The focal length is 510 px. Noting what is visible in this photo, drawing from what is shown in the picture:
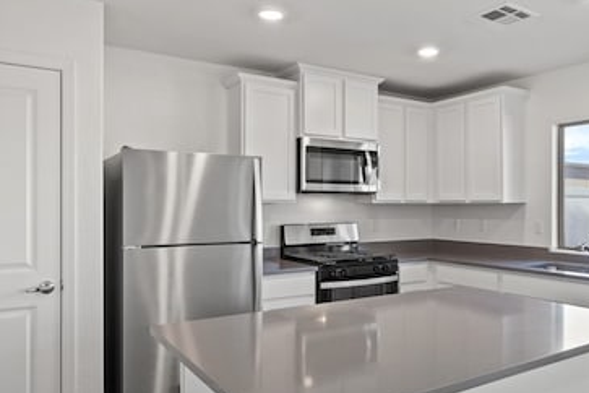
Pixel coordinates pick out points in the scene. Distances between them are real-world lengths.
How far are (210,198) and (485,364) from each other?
215 cm

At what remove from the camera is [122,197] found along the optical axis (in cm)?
299

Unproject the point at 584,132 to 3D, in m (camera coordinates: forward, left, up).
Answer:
(3.77, -2.28, 0.50)

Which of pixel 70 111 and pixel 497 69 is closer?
pixel 70 111

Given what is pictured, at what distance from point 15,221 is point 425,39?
2620mm

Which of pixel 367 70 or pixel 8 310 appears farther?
pixel 367 70

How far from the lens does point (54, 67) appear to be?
280 centimetres

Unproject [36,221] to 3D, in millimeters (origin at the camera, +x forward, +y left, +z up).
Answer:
(2752, 1298, -130)

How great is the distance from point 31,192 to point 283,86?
1905 mm

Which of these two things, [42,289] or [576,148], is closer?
[42,289]

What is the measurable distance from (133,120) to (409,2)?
2128mm

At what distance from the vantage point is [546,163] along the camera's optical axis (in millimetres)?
3994

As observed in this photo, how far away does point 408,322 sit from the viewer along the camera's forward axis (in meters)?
1.92

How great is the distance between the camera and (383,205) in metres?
4.80

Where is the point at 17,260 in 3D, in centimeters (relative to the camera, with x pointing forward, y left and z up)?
(271, 137, -32)

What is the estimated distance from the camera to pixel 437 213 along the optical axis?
505 cm

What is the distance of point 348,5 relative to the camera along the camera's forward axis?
282cm

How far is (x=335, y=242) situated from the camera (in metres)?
4.38

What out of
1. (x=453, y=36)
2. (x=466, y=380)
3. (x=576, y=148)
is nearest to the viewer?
(x=466, y=380)

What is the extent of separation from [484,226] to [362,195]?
1.17 meters

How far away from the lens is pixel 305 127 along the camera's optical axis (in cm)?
393

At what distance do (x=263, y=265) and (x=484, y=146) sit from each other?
211cm

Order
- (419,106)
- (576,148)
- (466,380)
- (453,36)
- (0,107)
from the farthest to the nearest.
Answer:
(419,106), (576,148), (453,36), (0,107), (466,380)
